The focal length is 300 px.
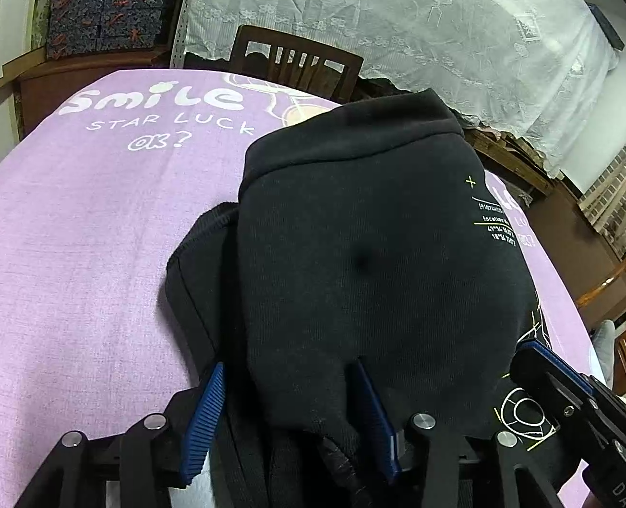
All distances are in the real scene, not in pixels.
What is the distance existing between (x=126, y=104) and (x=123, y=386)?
0.339 meters

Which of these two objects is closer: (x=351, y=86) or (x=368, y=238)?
(x=368, y=238)

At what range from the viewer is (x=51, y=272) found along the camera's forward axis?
12.8 centimetres

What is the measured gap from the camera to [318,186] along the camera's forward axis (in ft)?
0.454

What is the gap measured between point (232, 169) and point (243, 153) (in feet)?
0.112

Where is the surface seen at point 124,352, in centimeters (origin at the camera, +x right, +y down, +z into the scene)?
(-9.3, 4.6, 12.0)

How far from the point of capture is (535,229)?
4.448 ft

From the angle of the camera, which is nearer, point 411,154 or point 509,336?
point 509,336

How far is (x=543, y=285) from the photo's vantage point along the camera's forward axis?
389 mm

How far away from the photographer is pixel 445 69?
2.900 feet

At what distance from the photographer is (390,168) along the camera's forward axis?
0.473 ft

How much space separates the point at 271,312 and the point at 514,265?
0.115m

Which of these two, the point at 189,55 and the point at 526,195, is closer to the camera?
the point at 189,55

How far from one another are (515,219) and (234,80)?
58.9 centimetres

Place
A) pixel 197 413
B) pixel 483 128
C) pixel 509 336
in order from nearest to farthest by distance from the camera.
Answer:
1. pixel 197 413
2. pixel 509 336
3. pixel 483 128

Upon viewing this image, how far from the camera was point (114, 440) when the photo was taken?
0.058 m

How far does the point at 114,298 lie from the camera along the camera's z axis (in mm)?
136

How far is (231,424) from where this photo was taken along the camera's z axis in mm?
103

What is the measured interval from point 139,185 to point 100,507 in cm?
22.0

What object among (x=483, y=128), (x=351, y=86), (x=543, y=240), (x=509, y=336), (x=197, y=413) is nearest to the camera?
(x=197, y=413)

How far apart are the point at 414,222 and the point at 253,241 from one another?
2.85 inches

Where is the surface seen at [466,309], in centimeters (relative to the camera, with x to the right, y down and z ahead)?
(6.6, 2.2, 11.3)

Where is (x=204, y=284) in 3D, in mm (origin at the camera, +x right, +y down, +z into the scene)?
(-52, 14, 135)
